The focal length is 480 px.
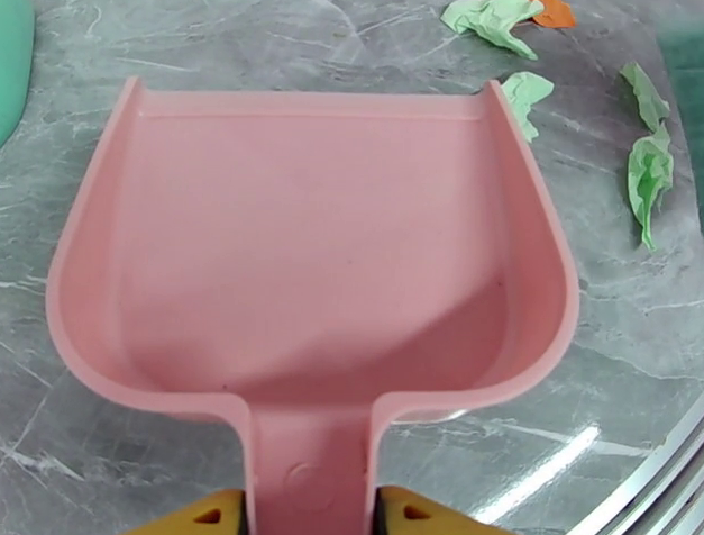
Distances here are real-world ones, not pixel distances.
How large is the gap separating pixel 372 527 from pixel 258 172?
0.114 meters

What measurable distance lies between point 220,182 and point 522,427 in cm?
19.1

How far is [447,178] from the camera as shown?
0.510ft

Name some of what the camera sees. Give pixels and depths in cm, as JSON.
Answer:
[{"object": "dustpan", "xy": [312, 260], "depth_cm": 14.0}]

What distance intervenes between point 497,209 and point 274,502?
0.115 metres

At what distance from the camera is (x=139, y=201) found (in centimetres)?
14.3

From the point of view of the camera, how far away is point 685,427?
235 mm

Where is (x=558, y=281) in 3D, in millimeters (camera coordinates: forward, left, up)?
(115, -54, -3)

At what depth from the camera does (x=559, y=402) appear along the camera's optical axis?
23.3 cm

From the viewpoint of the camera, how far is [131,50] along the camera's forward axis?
0.275 meters

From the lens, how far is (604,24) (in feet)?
1.079

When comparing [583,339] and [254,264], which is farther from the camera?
[583,339]

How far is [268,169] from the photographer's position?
152 mm

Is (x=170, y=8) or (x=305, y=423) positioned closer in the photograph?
(x=305, y=423)

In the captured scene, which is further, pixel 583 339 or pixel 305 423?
pixel 583 339

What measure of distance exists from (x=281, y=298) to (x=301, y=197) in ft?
0.112

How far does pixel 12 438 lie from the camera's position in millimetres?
198

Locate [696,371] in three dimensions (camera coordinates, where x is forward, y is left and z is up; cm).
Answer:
(24.5, -23.7, -6.8)
